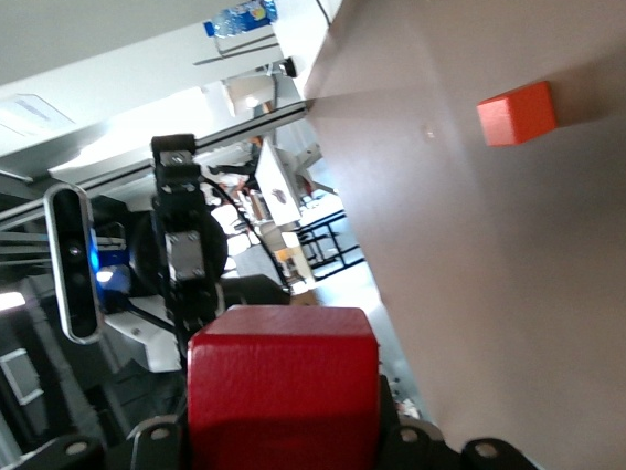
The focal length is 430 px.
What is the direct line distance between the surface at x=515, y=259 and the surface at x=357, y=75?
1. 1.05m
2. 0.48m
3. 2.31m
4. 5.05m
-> 2. 0.48m
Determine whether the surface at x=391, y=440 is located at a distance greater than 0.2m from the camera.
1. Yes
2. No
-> 2. No
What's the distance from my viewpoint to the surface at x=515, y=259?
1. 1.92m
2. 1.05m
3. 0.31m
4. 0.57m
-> 4. 0.57m
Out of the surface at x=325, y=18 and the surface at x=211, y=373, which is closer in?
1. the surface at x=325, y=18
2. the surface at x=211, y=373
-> 2. the surface at x=211, y=373
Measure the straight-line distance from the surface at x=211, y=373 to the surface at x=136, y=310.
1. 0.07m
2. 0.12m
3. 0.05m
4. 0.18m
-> 4. 0.18m
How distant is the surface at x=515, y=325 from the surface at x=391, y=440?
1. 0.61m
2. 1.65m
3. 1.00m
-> 1. 0.61m
